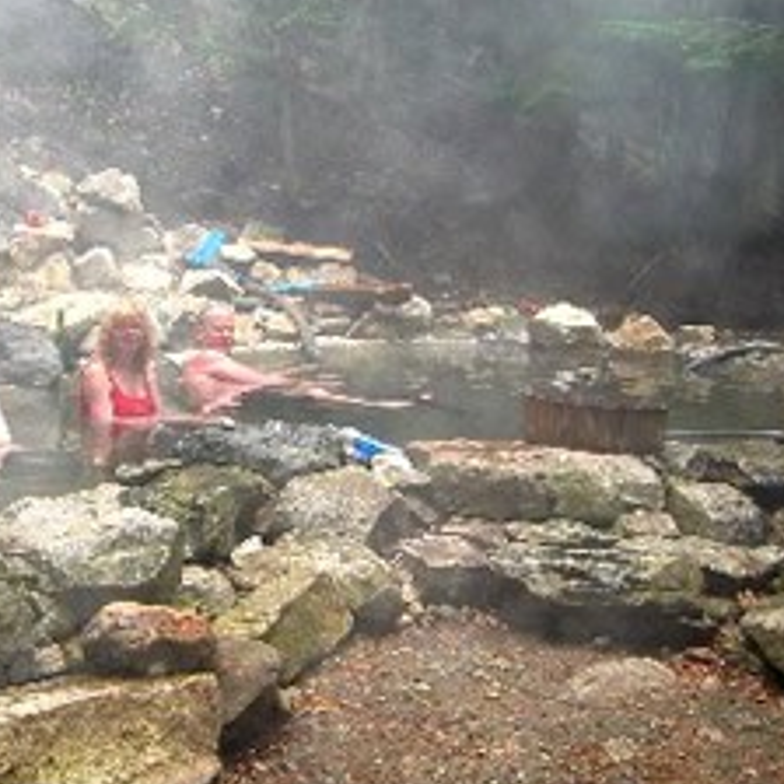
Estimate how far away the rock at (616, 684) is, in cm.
336.1
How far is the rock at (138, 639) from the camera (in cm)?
293.6
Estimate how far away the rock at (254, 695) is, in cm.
305.5
